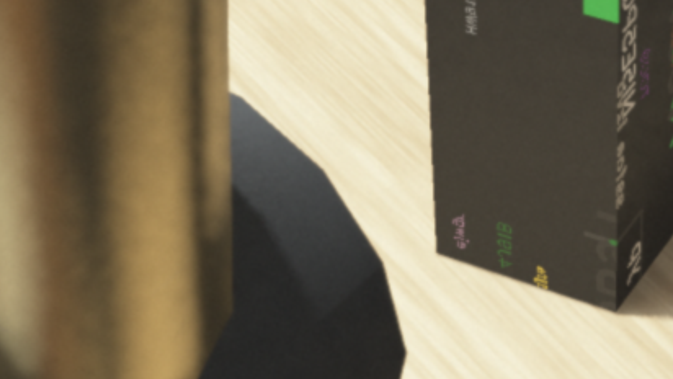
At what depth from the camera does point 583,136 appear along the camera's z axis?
27.89 inches

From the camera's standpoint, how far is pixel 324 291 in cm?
44.4

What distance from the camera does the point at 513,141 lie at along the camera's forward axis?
0.72m

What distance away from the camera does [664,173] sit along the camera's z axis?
0.74m
